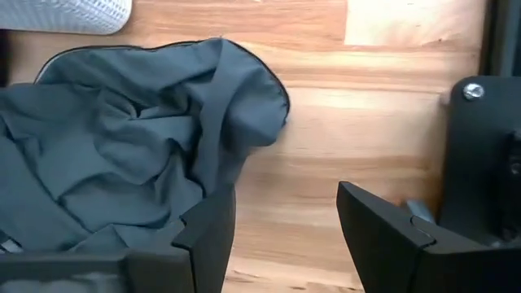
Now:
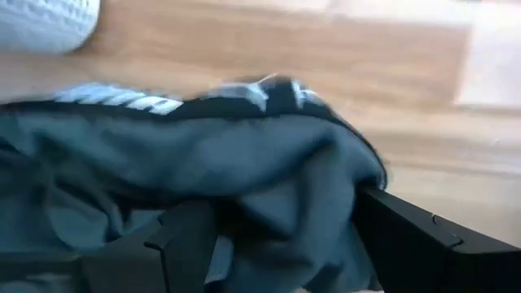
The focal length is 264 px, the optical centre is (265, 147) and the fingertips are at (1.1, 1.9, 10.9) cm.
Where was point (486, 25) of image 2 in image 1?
out of view
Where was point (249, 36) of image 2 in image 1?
[215, 15]
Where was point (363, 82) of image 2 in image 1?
[283, 36]
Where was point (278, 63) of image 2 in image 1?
[233, 29]
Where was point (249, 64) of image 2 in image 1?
[216, 32]
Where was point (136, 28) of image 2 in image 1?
[152, 17]
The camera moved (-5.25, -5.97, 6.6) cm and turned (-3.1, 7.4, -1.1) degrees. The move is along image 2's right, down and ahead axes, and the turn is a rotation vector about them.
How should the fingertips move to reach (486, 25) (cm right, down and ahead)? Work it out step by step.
In image 1: out of view, so can't triangulate
Depth ≈ 11.2 cm
Right of the camera = (x - centre x) · depth / focal length = (486 - 265) · 11.2 / 264 = 9.4 cm
Down from the camera = (y - centre y) · depth / focal length = (25 - 147) · 11.2 / 264 = -5.2 cm
From the fingertips = (right, down, depth) - fingertips = (9.4, -5.2, 11.2) - (1.1, 1.9, 10.9) = (8.3, -7.1, 0.3) cm
Between the fingers? no
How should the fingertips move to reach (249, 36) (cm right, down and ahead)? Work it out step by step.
In image 1: (215, 15)
Lens distortion: small
With the camera's turn undone = (215, 15) rotated by (3.1, -7.4, 1.1) degrees = (179, -10)
Parallax in x = 179 - 249 = -70 px
Pixels from centre = 179 - 265 = -86 px
Depth = (focal length · move right - pixels from centre · move ahead) / parallax = (264 · (-5.25) - (-86) · 6.6) / (-70) = (-1386 - (-567.6)) / (-70) = -818.4 / (-70) = 11.7 cm
Right of the camera = (x - centre x) · depth / focal length = (249 - 265) · 11.7 / 264 = -0.7 cm
Down from the camera = (y - centre y) · depth / focal length = (36 - 147) · 11.7 / 264 = -4.9 cm
From the fingertips = (right, down, depth) - fingertips = (-0.7, -4.9, 11.7) - (1.1, 1.9, 10.9) = (-1.8, -6.8, 0.8) cm
Between the fingers? no
